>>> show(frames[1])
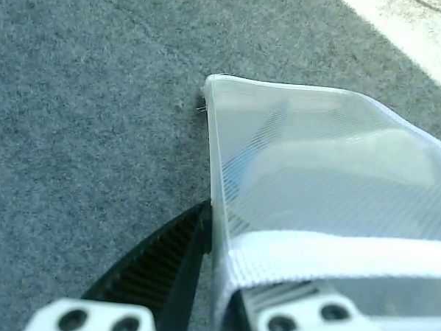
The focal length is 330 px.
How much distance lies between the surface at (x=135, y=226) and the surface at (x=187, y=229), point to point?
170 mm.

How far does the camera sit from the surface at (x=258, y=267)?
95 mm.

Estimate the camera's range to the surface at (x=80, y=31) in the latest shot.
278 mm.

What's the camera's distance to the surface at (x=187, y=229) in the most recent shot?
123 mm.

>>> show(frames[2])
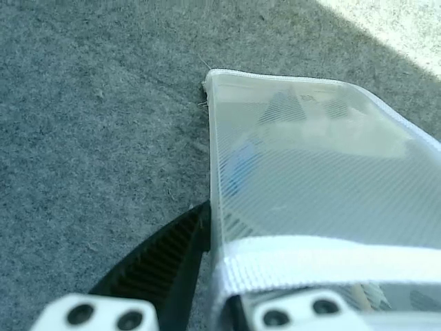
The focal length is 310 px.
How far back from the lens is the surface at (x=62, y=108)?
265 mm.

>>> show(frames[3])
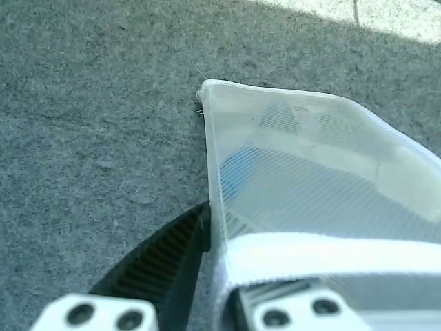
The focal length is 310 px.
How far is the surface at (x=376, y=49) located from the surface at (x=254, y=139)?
154 mm.

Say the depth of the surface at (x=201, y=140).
280 mm.

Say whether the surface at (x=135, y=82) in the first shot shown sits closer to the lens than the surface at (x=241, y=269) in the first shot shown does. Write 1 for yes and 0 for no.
0

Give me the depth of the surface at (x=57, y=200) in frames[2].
269 mm.

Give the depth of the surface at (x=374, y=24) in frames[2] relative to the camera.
268 mm.

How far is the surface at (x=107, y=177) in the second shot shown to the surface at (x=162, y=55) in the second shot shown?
115 mm.

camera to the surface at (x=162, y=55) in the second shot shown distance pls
265 mm.

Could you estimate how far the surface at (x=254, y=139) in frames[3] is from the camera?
235 mm.

